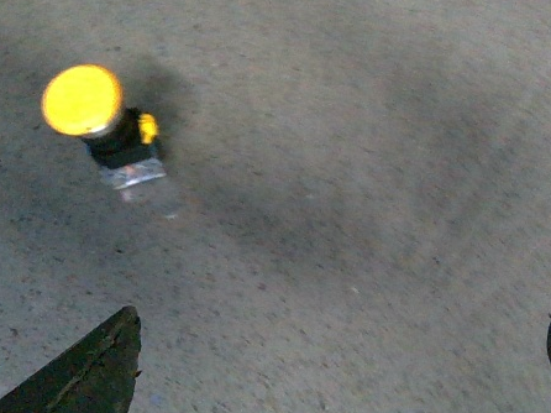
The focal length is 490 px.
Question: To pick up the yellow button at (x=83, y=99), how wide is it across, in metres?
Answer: 0.038 metres

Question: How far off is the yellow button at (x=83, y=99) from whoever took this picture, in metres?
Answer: 0.238 metres

